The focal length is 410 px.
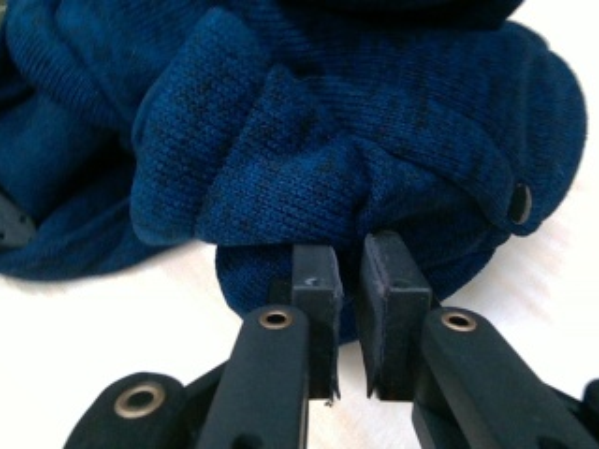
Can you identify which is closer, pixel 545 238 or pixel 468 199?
pixel 468 199

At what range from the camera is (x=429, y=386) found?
0.068 metres

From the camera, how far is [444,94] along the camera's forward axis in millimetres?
99

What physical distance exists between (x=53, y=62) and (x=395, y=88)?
5.35 inches

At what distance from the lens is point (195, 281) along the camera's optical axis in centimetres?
18.9

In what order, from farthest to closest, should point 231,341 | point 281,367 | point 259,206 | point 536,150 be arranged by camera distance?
point 231,341 > point 536,150 > point 259,206 > point 281,367

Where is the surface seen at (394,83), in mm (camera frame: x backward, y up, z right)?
(-99, 34, 23)

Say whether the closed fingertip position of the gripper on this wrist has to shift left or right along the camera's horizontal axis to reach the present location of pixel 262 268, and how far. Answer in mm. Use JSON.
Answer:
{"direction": "left", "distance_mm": 19}

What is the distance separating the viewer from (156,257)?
198mm

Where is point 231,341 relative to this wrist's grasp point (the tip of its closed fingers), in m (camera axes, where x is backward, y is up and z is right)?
(-0.060, -0.043, -0.039)

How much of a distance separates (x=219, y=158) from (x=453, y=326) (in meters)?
0.061

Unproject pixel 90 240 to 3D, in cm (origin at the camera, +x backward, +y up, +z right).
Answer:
(-18.7, -0.7, -9.6)

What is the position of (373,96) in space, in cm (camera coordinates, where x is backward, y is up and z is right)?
(-9.7, 3.1, 1.8)

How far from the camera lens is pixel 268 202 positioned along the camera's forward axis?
9.2 centimetres

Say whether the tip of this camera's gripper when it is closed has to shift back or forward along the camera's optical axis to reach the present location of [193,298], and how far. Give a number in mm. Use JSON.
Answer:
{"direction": "forward", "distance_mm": 72}

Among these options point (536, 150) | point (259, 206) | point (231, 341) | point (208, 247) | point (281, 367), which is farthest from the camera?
point (208, 247)

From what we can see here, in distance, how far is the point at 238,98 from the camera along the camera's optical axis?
93 mm

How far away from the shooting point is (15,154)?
0.185m

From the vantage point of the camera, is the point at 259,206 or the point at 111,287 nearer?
the point at 259,206

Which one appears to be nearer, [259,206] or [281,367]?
[281,367]

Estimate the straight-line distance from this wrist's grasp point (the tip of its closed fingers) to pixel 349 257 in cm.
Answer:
1.4

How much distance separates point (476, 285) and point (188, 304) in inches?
5.02

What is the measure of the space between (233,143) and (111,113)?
0.097 meters

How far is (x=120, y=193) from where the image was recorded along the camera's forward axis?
204 millimetres

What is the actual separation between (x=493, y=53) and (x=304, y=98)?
54 millimetres

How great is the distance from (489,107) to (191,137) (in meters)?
0.074

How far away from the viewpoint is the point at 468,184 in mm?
97
